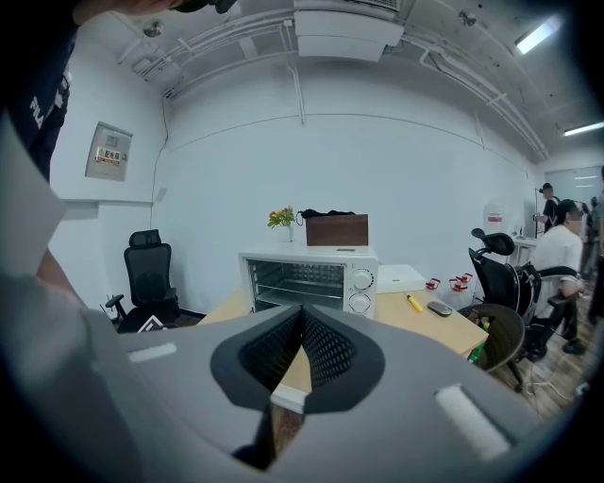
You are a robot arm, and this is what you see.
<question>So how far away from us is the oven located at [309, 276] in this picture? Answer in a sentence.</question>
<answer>The distance from the camera to the oven located at [309, 276] is 0.653 m.</answer>
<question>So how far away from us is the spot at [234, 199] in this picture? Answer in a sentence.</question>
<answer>The distance from the camera to the spot at [234, 199] is 1.249 m.</answer>
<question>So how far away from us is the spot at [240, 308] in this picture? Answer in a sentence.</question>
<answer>The distance from the camera to the spot at [240, 308] is 0.573 m.</answer>
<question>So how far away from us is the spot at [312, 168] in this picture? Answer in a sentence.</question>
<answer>The distance from the camera to the spot at [312, 168] is 1.181 m.</answer>
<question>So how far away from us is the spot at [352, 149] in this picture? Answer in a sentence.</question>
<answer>The distance from the camera to the spot at [352, 149] is 1.143 m.</answer>
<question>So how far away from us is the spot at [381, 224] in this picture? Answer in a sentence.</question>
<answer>The distance from the camera to the spot at [381, 224] is 1.178 m.</answer>
